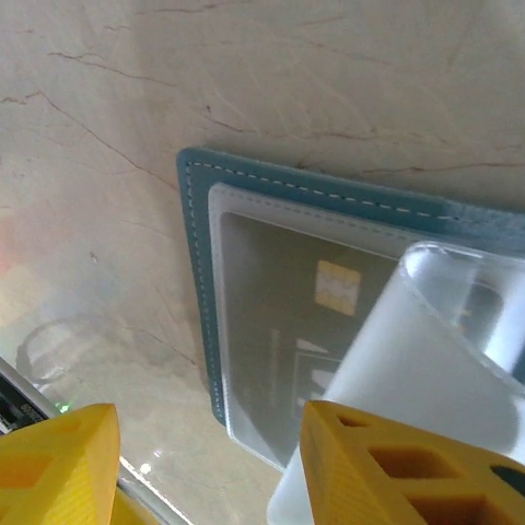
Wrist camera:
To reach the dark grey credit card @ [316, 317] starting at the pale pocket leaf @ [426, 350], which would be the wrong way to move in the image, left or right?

Right.

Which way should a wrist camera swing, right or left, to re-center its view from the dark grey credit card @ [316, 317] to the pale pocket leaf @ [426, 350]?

Right.

